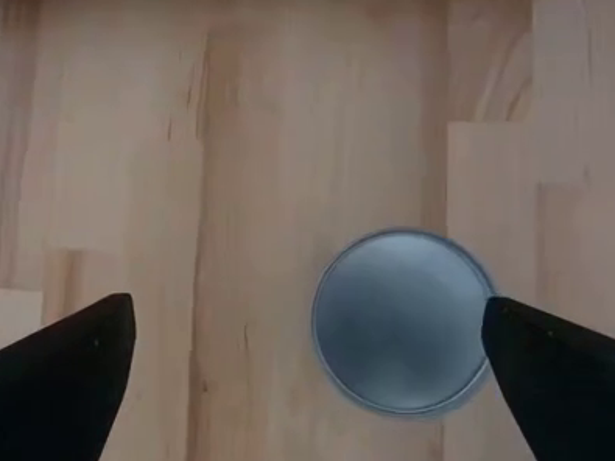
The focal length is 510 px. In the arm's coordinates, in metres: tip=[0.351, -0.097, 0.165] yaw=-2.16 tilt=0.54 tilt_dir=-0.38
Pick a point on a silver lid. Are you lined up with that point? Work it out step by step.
Silver lid: pixel (404, 293)
Going straight down, the gripper lands at: (328, 326)
Offset right in the image ≈ 0.027 m
Offset up in the image ≈ 0.012 m
Image right, in the arm's axes = (cos(yaw), sin(yaw)) = (cos(-2.16), sin(-2.16)) = (-0.556, -0.831)
Image up, in the arm's axes = (-sin(yaw), cos(yaw)) = (0.831, -0.556)
Move = offset right × image right + offset up × image up = 0.027 × (-0.556, -0.831) + 0.012 × (0.831, -0.556) = (-0.005, -0.029) m
Target = tip + move = (0.351, -0.097) + (-0.005, -0.029) = (0.346, -0.126) m
Distance to move = √((-0.005)² + (-0.029)²) = 0.029 m
Lined up (within 0.02 m)? 0.029 ≥ 0.02, so no
